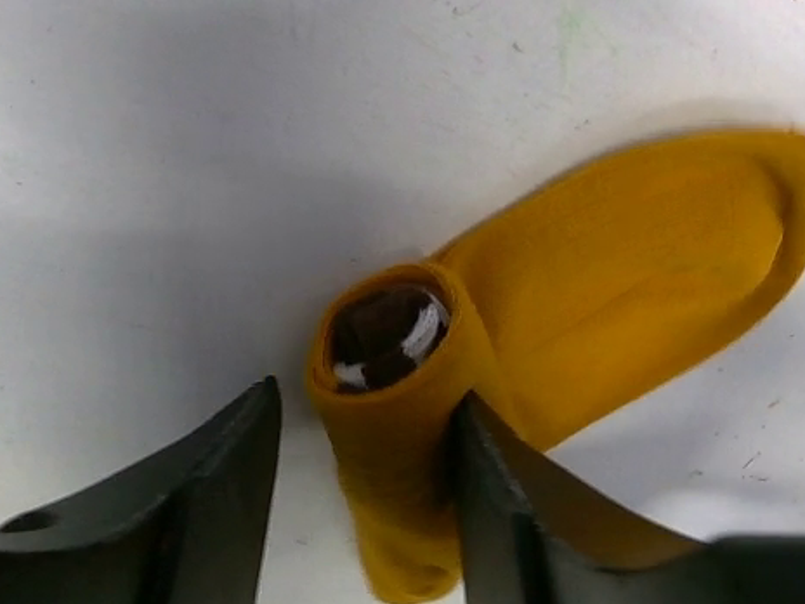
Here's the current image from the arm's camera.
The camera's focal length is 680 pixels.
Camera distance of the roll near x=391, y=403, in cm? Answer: 13.2
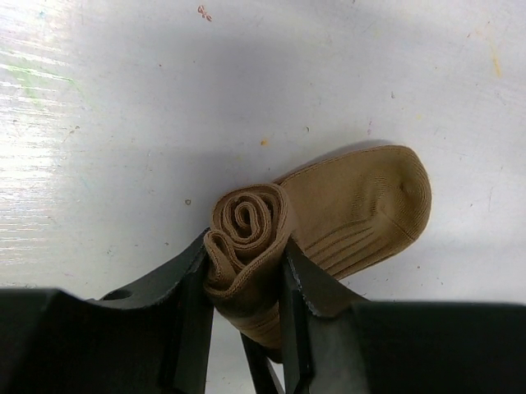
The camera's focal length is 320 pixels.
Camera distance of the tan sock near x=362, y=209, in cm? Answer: 17.2
